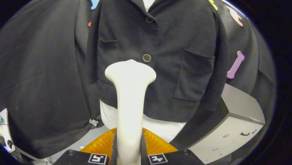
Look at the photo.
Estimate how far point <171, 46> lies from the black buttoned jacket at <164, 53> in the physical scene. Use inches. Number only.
1.2
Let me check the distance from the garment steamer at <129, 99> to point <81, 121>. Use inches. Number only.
53.4
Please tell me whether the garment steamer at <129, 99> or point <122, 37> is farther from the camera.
point <122, 37>
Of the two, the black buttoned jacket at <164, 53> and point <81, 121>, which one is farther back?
point <81, 121>
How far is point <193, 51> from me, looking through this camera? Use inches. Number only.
8.7
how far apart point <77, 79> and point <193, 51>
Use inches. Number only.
40.2
